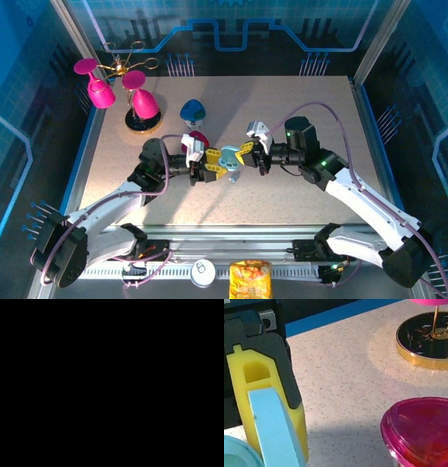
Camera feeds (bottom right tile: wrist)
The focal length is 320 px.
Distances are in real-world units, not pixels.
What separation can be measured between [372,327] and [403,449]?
405mm

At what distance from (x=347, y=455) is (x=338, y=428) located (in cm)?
5.2

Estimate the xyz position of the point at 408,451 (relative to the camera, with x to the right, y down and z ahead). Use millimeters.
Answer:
(70, 68, 317)

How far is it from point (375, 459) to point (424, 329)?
294mm

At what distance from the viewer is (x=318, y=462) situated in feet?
1.452

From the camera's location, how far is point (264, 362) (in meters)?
0.138

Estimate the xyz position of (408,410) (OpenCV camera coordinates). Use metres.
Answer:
(0.076, 0.030, 0.348)

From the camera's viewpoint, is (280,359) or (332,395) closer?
(280,359)

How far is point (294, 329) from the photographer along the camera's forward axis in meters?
0.728

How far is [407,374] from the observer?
562 millimetres

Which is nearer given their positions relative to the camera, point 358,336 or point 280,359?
point 280,359

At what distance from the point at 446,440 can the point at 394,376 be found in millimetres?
250

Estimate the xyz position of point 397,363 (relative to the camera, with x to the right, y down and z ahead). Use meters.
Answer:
(0.107, -0.033, 0.586)

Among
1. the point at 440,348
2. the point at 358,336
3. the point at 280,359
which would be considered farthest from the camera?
the point at 358,336

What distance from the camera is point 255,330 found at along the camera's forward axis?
148mm

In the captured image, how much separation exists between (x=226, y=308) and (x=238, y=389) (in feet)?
0.180

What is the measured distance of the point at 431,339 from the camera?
59.1cm

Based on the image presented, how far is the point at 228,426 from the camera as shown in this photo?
176 mm

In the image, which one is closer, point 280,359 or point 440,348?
point 280,359

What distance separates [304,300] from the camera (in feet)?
2.458

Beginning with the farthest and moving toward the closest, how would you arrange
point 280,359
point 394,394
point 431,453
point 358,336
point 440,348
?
point 358,336 > point 440,348 > point 394,394 > point 431,453 > point 280,359

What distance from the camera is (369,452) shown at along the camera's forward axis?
0.446 meters

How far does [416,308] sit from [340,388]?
0.283 metres
